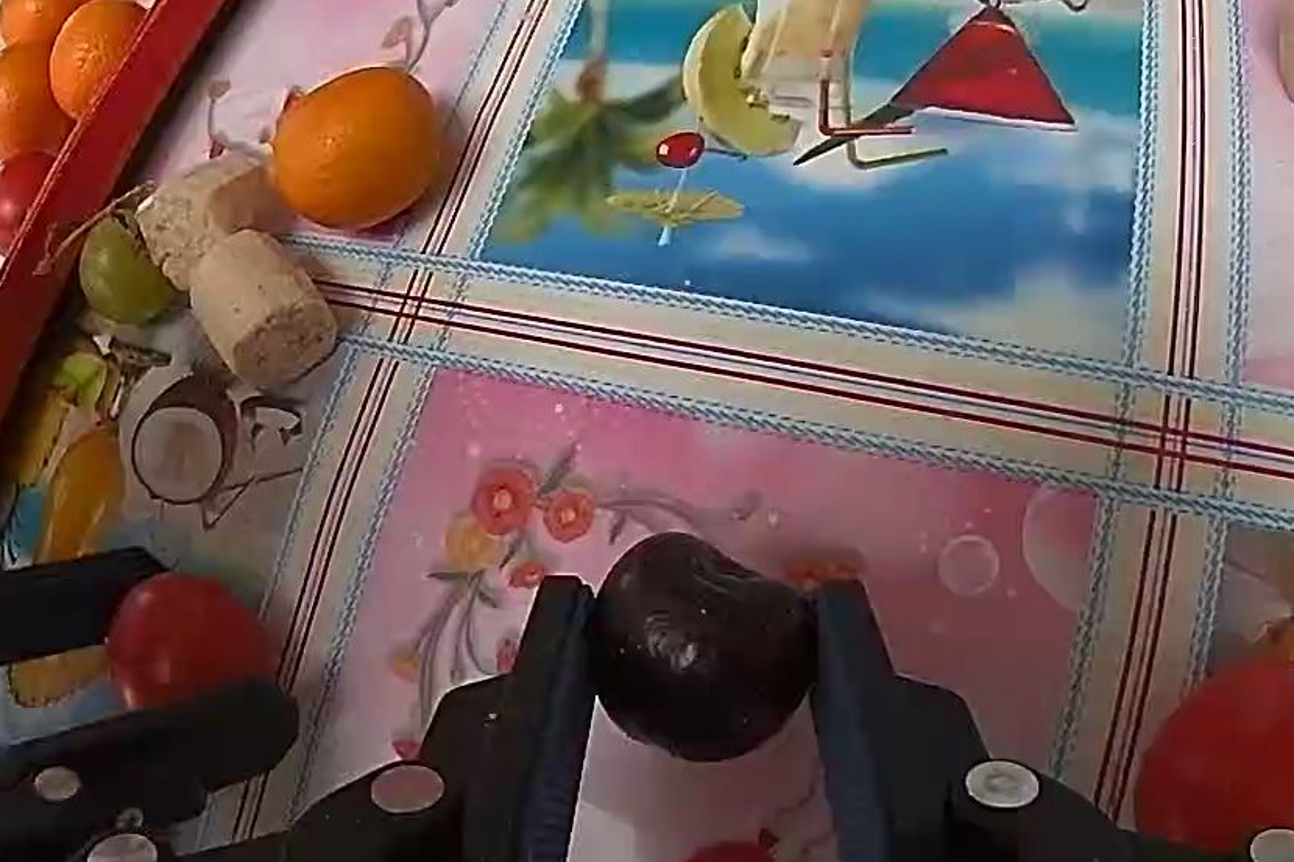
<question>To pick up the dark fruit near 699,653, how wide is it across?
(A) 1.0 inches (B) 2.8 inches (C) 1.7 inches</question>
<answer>A</answer>
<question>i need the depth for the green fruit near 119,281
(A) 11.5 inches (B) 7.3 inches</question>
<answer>B</answer>
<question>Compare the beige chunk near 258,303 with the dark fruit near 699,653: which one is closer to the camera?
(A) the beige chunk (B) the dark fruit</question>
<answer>B</answer>
